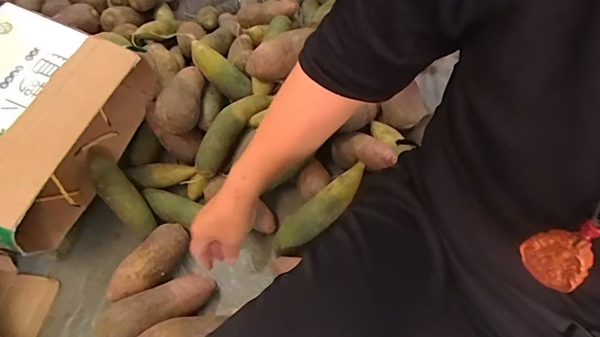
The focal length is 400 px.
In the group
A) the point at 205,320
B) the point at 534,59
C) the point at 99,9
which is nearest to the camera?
the point at 534,59

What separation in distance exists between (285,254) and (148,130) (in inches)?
15.33

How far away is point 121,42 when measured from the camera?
919 millimetres

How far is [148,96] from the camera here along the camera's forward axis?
82.4 cm

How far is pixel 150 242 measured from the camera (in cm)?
67.9

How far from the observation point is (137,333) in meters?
0.590

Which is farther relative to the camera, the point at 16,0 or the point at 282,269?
the point at 16,0

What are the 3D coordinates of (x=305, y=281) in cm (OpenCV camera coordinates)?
(0.4, 7.8, 27.7)

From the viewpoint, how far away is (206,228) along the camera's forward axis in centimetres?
47.4

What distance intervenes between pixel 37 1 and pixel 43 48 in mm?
550

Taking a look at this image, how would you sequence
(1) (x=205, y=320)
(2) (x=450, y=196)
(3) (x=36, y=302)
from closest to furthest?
1. (2) (x=450, y=196)
2. (1) (x=205, y=320)
3. (3) (x=36, y=302)

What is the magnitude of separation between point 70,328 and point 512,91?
73.8 cm

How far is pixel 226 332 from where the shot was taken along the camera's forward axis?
0.807 ft

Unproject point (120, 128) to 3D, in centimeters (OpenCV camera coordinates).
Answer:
(-37.1, -8.3, 81.9)

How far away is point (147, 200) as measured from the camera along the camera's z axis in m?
0.724

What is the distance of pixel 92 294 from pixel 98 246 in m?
0.081

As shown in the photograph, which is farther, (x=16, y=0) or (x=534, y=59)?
(x=16, y=0)

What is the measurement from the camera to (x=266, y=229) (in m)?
0.752

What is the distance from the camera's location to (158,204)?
72.4cm

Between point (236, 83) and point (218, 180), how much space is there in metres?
0.208

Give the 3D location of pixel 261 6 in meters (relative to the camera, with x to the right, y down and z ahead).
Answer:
(-0.090, -0.381, 0.936)

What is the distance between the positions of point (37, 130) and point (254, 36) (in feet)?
1.622

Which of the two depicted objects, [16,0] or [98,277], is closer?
[98,277]
